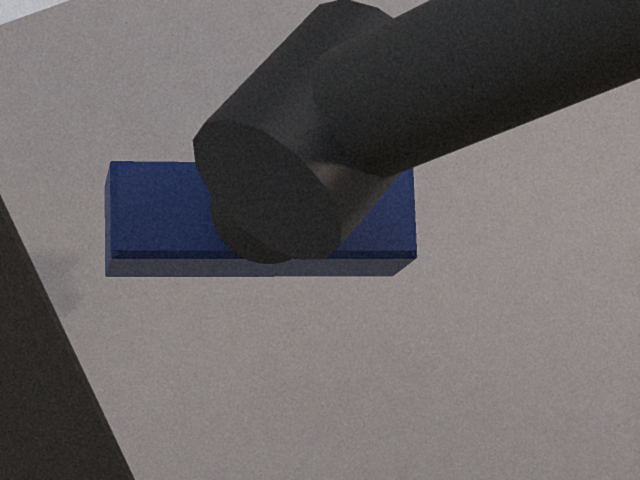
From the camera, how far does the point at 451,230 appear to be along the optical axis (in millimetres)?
928

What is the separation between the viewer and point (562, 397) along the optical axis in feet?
3.467

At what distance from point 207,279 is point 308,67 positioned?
1.248 ft

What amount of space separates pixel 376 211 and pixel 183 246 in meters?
0.084

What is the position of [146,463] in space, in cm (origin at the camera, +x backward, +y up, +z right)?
(-97.8, -13.6, -10.5)

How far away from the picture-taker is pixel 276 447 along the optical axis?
1004 millimetres

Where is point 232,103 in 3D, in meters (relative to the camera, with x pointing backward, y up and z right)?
(-0.528, 0.045, -0.029)

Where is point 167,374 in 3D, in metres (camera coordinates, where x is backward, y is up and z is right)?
(-0.934, -0.078, -0.088)

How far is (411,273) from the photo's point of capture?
94.1cm

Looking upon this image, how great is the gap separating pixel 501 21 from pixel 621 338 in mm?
606

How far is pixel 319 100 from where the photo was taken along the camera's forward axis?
1.698 ft

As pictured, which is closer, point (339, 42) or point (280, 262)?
point (339, 42)

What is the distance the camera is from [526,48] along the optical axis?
1.498 feet

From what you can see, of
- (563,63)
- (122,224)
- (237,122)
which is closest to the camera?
(563,63)

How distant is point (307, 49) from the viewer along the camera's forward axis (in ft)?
1.755

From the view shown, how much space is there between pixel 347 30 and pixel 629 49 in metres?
0.124

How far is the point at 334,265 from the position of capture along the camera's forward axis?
2.286ft

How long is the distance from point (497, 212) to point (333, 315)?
0.113 m

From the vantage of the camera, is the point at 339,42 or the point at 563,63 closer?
the point at 563,63

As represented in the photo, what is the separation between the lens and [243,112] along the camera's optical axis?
0.518 metres

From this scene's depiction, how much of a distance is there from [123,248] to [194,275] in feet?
0.182

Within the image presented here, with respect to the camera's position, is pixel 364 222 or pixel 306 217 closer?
pixel 306 217

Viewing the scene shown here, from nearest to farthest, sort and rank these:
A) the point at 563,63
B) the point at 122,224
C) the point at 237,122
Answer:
the point at 563,63, the point at 237,122, the point at 122,224
